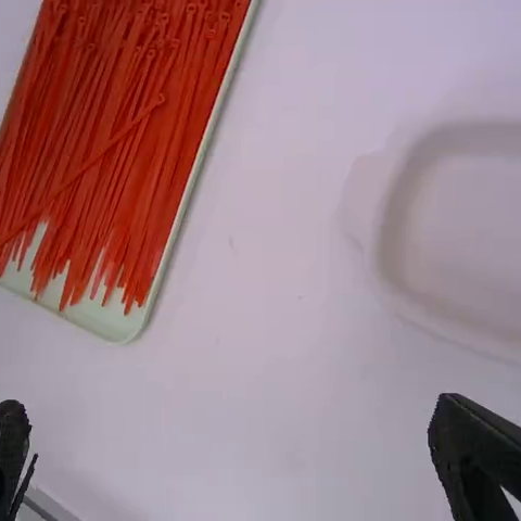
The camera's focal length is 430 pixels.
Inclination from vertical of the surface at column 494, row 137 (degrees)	20°
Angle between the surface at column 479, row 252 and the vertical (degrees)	90°
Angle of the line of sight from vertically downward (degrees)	20°
